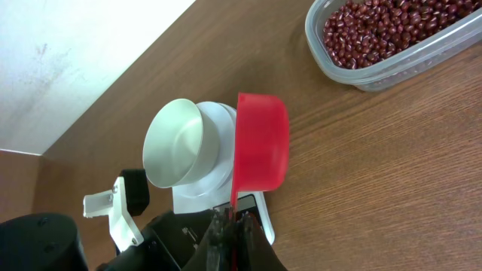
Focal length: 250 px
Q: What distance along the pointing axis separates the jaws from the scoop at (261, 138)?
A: 0.7 inches
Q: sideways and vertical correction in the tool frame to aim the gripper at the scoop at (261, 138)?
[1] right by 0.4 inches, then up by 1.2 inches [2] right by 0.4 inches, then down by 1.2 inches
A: [1]
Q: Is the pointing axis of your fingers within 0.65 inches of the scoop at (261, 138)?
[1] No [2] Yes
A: [1]
